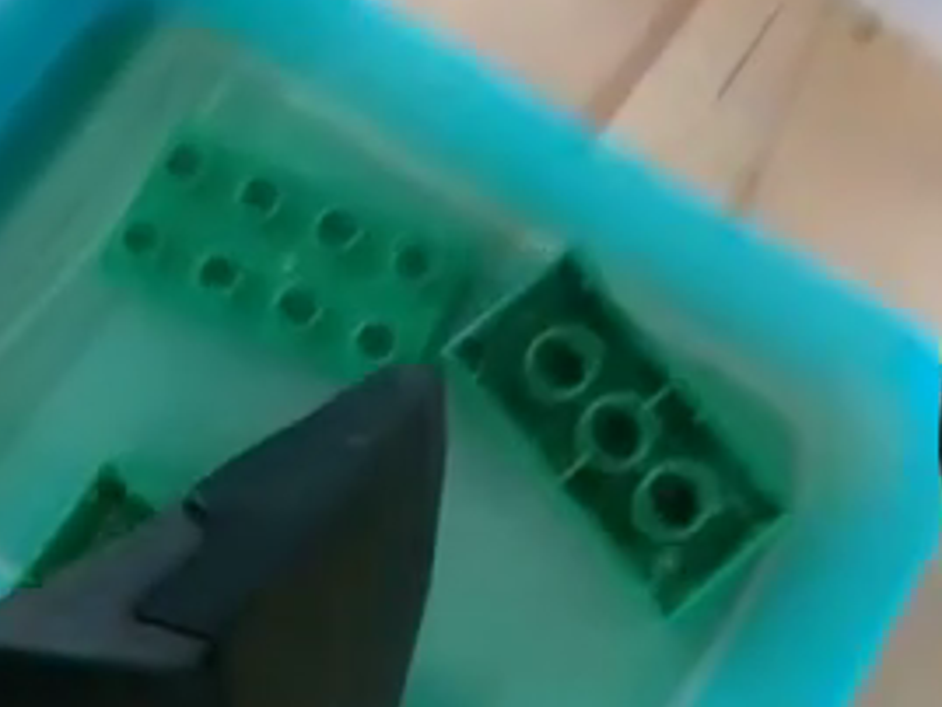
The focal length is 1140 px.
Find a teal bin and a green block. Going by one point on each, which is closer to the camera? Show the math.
Teal bin: pixel (131, 190), depth ≈ 23.7 cm
Green block: pixel (621, 432), depth ≈ 21.1 cm
Comparison: 21.1 < 23.7
Closer to the camera: green block
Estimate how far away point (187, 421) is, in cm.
22.7
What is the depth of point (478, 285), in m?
0.231
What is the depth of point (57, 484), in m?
0.223
